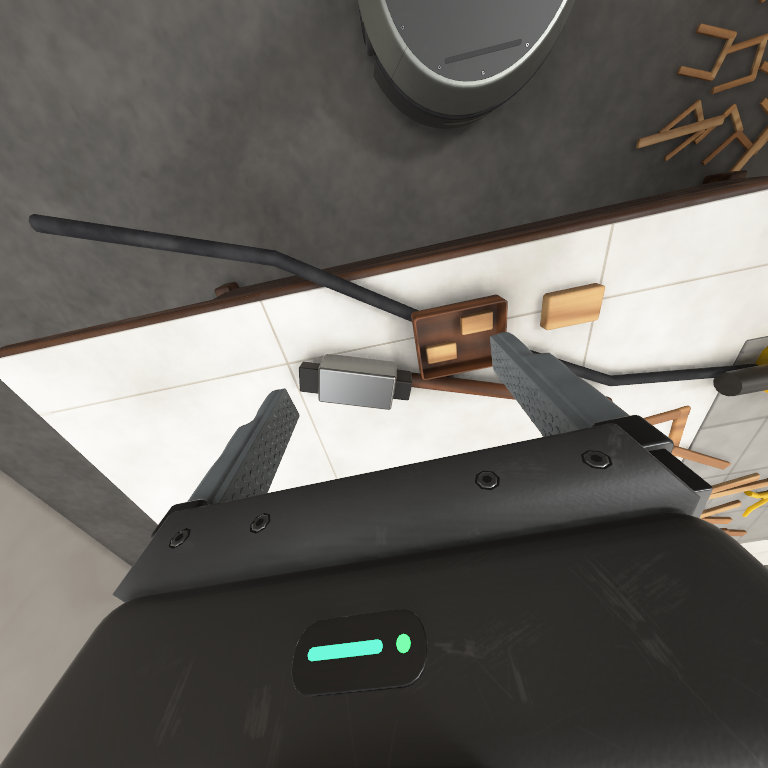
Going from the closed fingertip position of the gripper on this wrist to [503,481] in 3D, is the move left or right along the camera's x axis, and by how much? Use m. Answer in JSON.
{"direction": "right", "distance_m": 0.022}

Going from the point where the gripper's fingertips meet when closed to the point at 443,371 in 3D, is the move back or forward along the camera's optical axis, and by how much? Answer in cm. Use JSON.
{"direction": "forward", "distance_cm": 32.7}

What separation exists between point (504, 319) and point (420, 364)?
0.144 m

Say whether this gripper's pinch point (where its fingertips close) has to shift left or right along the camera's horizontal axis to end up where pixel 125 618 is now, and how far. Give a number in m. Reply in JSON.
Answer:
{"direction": "left", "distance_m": 0.050}

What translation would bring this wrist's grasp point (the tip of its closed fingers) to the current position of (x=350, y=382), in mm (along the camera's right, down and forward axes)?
(-58, 1, 315)

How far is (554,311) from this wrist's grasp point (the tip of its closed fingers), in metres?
0.434

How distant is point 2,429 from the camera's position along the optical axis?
4.823 ft

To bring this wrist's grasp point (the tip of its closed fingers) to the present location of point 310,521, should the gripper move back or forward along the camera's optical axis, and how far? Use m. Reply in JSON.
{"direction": "back", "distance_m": 0.093}

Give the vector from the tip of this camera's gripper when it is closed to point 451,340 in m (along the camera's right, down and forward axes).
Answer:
(0.112, -0.070, 0.320)

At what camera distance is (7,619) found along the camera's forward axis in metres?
1.529

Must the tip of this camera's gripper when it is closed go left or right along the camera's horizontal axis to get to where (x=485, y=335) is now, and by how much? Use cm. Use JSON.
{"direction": "right", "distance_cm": 16.9}

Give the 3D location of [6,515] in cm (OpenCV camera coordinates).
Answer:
(-215.6, 75.1, 160.1)

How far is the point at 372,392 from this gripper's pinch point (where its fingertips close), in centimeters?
32.5

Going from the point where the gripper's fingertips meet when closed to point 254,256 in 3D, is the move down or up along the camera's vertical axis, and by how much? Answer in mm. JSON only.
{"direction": "up", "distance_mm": 175}

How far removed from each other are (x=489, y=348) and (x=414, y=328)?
5.79 inches

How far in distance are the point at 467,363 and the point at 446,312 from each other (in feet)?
0.374

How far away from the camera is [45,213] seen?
1.004 meters

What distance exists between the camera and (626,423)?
7.2cm

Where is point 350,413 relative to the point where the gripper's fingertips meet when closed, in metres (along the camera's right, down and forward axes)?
(-0.070, 0.063, 0.421)

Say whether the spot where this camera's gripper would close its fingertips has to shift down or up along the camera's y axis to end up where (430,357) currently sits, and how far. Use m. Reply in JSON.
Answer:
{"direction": "up", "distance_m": 0.041}
